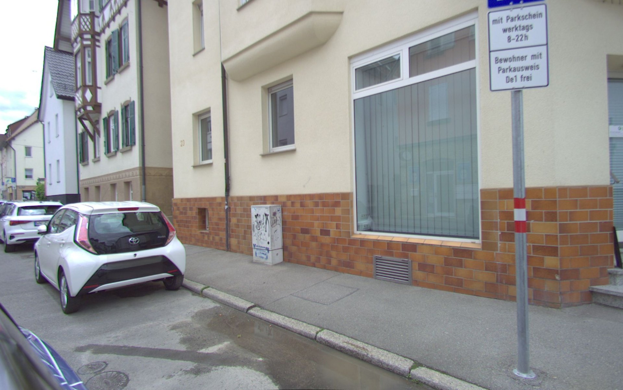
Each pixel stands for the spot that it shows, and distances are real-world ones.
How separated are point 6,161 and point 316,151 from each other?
67852 mm

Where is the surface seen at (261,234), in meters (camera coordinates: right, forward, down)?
(-0.90, 6.43, 0.79)

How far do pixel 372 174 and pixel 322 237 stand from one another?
138 cm

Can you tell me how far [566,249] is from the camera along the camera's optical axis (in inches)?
134

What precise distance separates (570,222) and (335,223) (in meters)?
3.15

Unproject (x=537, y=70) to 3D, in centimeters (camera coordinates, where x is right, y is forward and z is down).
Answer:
(176, 246, -91)

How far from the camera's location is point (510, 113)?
3784 millimetres

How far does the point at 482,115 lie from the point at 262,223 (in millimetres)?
4142

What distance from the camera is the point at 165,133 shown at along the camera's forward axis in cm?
1284

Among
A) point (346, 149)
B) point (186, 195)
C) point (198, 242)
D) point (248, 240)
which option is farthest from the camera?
point (186, 195)

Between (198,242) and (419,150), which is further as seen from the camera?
(198,242)

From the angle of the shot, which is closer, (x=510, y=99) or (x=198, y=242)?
(x=510, y=99)

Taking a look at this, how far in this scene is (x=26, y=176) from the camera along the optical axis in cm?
4498

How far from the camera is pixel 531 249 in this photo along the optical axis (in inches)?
143

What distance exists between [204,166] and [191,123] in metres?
1.37

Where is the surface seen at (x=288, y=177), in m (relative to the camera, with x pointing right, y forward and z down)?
(-0.35, 6.43, -0.31)

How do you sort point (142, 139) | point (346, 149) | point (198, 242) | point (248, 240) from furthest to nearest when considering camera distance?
point (142, 139)
point (198, 242)
point (248, 240)
point (346, 149)

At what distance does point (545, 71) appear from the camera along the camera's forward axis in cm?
244

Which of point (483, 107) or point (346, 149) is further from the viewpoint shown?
point (346, 149)

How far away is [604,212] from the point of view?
11.6ft

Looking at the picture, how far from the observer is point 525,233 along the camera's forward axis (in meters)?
3.67

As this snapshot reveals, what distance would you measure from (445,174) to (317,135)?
228 centimetres

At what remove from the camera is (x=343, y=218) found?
545cm
